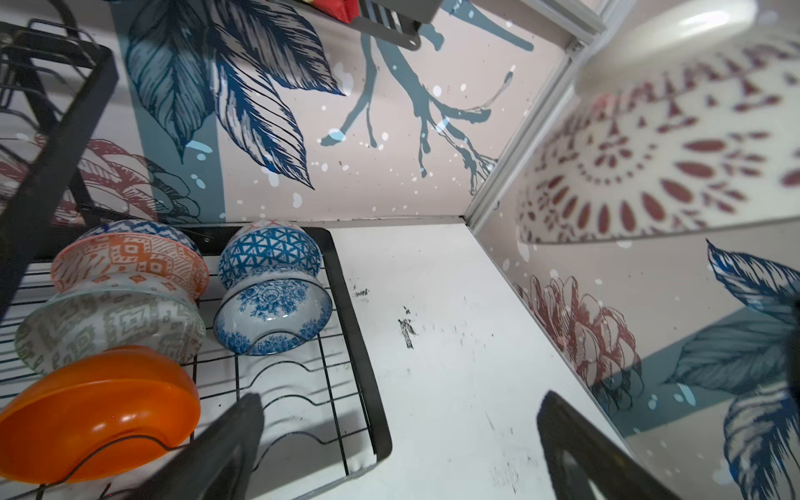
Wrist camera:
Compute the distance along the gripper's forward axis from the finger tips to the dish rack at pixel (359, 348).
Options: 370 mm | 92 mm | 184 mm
184 mm
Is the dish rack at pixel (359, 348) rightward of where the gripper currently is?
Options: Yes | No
No
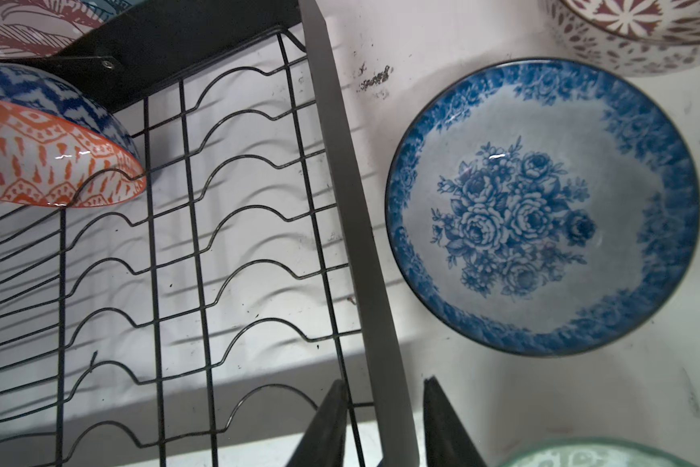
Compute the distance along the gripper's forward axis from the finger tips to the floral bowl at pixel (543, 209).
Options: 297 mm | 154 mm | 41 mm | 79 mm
79 mm
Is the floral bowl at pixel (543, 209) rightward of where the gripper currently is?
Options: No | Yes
Yes
